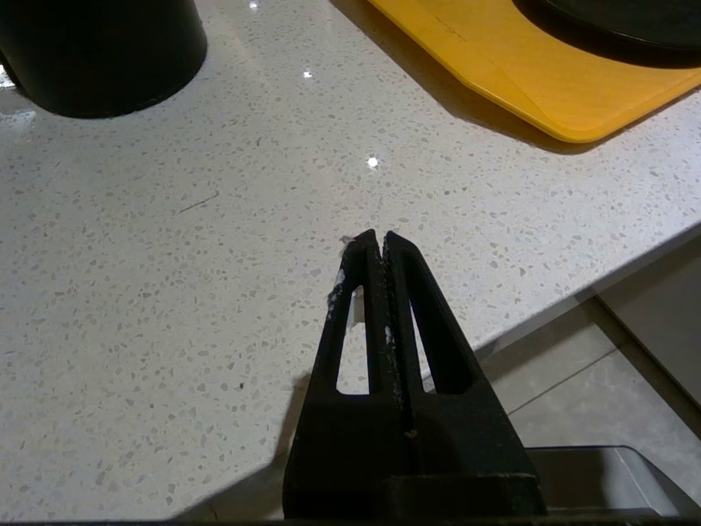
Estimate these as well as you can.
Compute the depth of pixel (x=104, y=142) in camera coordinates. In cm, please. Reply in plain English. The camera sees pixel (x=104, y=142) at a depth of 30.8 cm.
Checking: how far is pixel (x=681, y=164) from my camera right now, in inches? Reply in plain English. Pixel (x=681, y=164) appears at a camera distance of 12.0 in.
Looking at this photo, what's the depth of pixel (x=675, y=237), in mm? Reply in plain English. Measured from the camera, pixel (x=675, y=237) is 277 mm away.
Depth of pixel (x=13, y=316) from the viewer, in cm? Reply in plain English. Along the camera's viewing axis, pixel (x=13, y=316) is 24.2 cm out.
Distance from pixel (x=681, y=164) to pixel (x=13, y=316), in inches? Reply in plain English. From pixel (x=13, y=316) to pixel (x=681, y=164) it is 15.7 in.
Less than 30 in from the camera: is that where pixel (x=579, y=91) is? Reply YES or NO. YES
